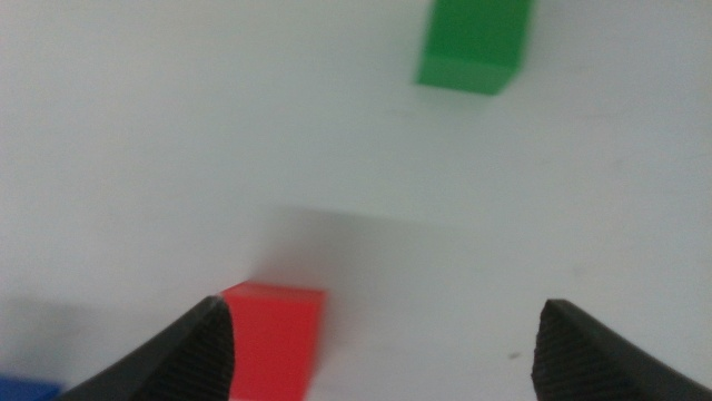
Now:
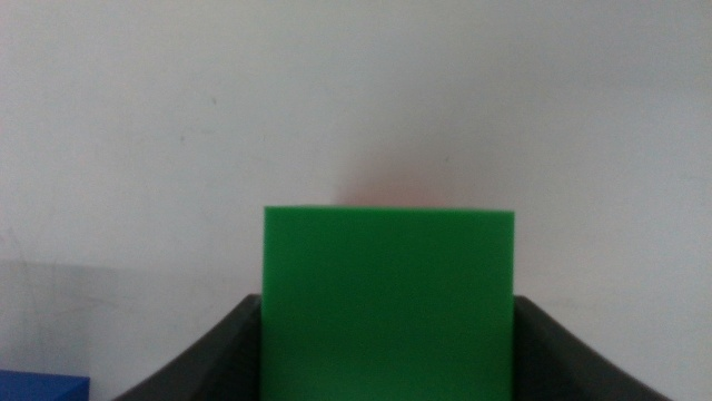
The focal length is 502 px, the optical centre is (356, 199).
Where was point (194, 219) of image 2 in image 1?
[147, 278]
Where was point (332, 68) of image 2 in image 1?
[249, 183]
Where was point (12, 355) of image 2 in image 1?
[10, 366]
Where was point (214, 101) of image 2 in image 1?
[168, 200]
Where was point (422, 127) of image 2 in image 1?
[308, 226]
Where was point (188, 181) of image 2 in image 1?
[146, 251]
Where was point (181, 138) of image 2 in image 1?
[143, 222]
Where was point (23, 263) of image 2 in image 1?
[24, 301]
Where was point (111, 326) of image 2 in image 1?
[83, 350]
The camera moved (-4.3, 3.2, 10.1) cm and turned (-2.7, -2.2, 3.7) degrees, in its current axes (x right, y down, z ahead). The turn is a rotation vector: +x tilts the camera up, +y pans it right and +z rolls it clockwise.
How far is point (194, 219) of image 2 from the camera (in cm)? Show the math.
Same point in image 1: (147, 278)
Lens distortion: small
With the camera's turn undone = (147, 278) rotated by (2.7, 2.2, -3.7) degrees = (175, 265)
Disparity in y = 265 - 219 = 46 px
Pixels from centre = 265 - 199 = 66 px
Depth = (focal length × move down - pixels from centre × move ahead) / disparity = (502 × 3.2 - 66 × 10.1) / 46 = (1606.4 - 666.6) / 46 = 939.8 / 46 = 20.4 cm
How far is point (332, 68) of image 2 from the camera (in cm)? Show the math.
Same point in image 1: (249, 183)
Lens distortion: small
With the camera's turn undone = (249, 183) rotated by (2.7, 2.2, -3.7) degrees = (267, 166)
Disparity in y = 166 - 68 = 98 px
Pixels from centre = 166 - 199 = -33 px
Depth = (focal length × move down - pixels from centre × move ahead) / disparity = (502 × 3.2 - (-33) × 10.1) / 98 = (1606.4 - (-333.3)) / 98 = 1939.7 / 98 = 19.8 cm
